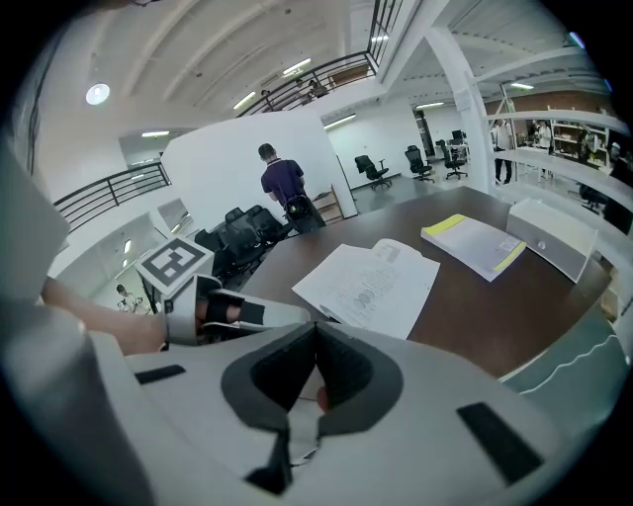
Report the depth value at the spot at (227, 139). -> Around 223 centimetres.
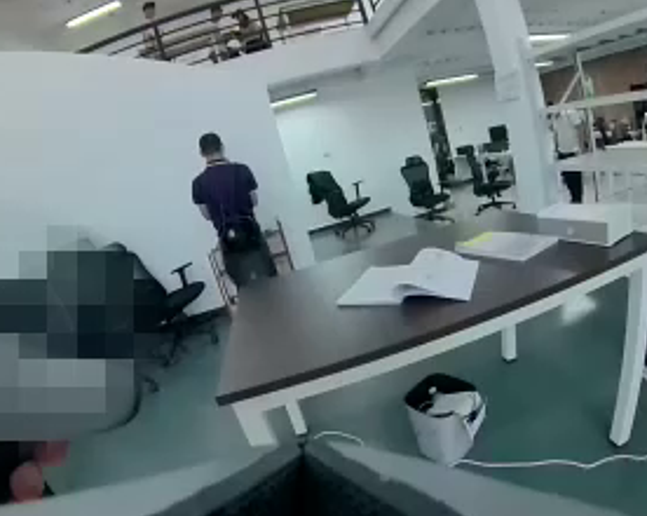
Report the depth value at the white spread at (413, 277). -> Around 88 centimetres.
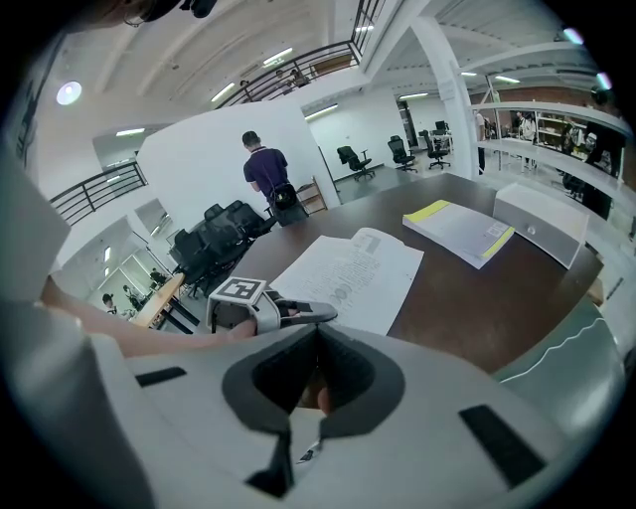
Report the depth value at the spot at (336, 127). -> Around 377 centimetres.
